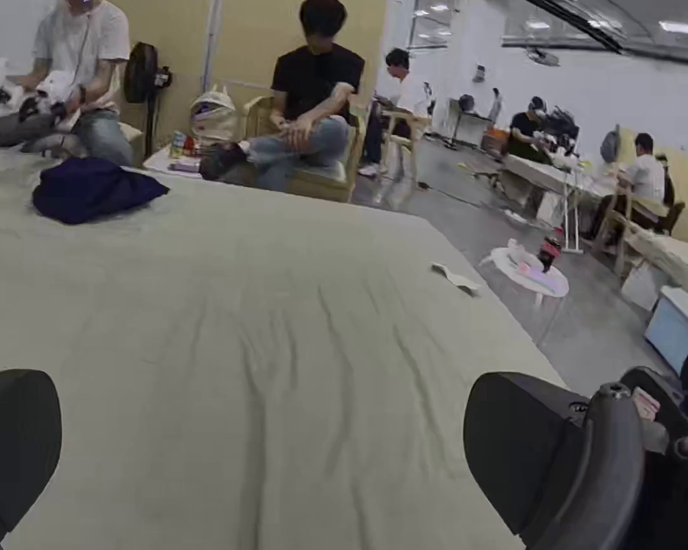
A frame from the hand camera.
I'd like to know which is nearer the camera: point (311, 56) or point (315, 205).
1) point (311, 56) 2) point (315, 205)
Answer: 2) point (315, 205)
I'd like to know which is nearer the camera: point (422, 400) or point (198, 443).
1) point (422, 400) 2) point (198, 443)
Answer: 2) point (198, 443)
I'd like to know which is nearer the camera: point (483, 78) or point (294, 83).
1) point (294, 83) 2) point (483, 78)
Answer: 1) point (294, 83)
